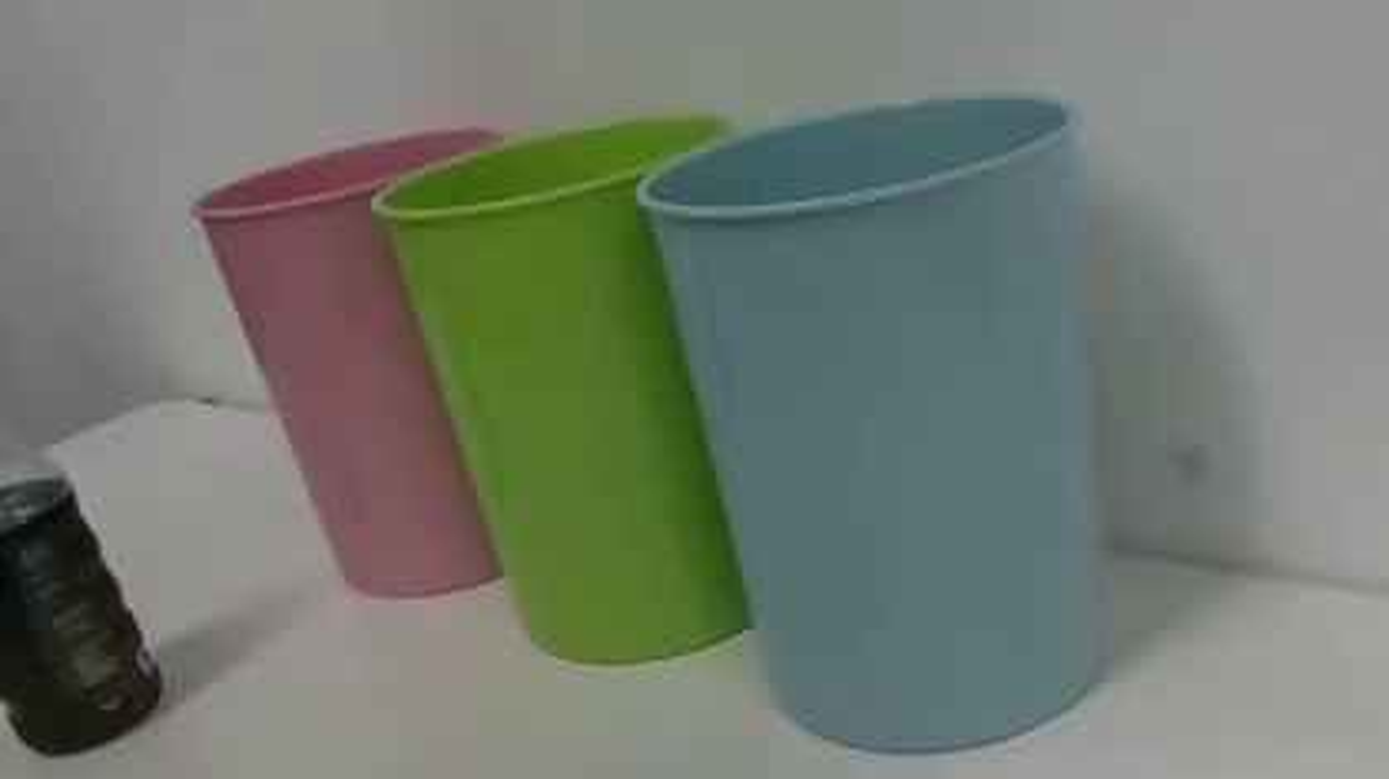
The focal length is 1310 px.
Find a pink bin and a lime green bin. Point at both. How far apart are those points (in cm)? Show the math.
Pink bin: at (346, 369), depth ≈ 65.2 cm
Lime green bin: at (575, 392), depth ≈ 55.0 cm
Difference in the image plane ≈ 13.2 cm
Depth difference = 65.2 - 55.0 = 10.2 cm
Total distance = √(difference in the image plane² + depth difference²) = √(13.2² + 10.2²) = 16.7 cm
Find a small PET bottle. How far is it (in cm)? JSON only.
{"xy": [58, 611], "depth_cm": 60.5}
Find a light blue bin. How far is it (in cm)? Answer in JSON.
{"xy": [906, 425], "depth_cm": 44.5}
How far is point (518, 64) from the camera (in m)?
0.701
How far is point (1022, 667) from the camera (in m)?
0.498
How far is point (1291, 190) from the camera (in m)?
0.497
